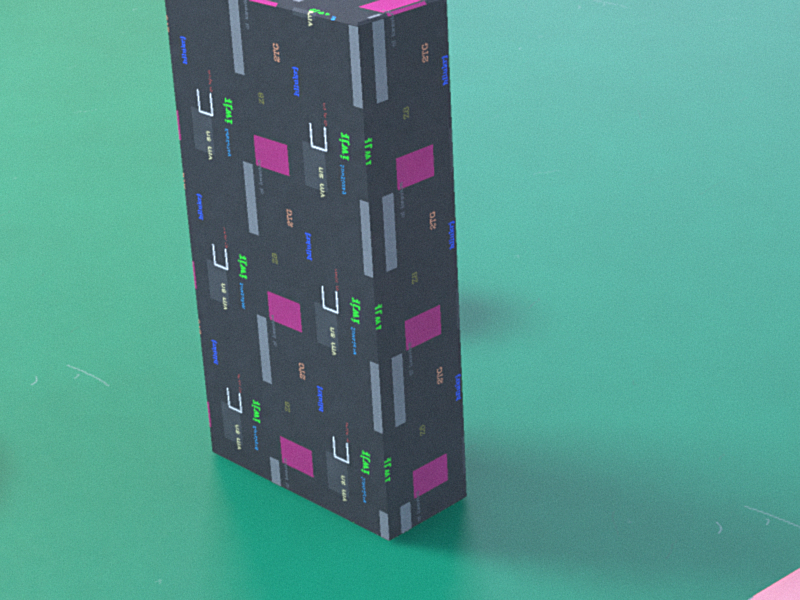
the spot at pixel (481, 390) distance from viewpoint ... 66.6 cm
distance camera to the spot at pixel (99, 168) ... 90.0 cm
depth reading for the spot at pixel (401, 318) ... 55.1 cm
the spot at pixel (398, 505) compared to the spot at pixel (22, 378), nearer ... The spot at pixel (398, 505)
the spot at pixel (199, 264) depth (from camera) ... 60.0 cm
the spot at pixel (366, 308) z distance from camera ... 54.4 cm
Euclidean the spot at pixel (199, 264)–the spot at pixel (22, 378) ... 12.8 cm
